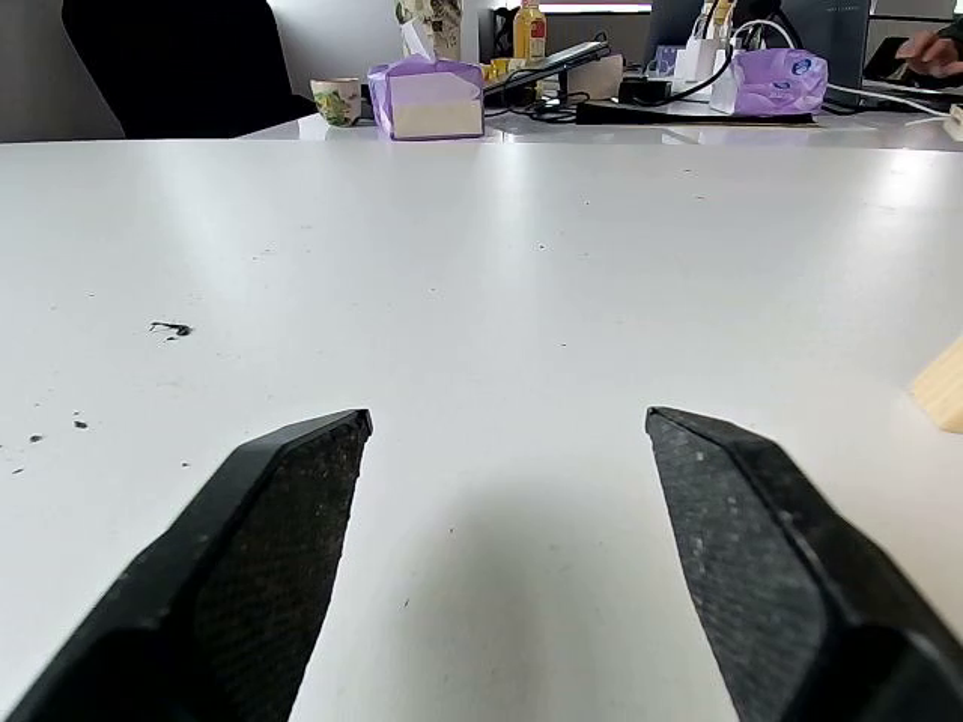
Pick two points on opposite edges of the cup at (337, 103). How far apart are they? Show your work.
Real span ≈ 5.6 cm
Opposite edges: (316, 103), (360, 103)
Span in pixels = 360 - 316 = 44 px
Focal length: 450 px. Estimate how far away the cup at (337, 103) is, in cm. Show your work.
Depth = focal length · real span / span in pixels = 450 · 5.6 / 44 = 57.3 cm
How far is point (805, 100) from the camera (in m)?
0.590
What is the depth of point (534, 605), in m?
0.090
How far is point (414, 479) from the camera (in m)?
0.115
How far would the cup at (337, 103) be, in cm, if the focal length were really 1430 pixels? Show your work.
Depth = focal length · real span / span in pixels = 1430 · 5.6 / 44 = 182.0 cm
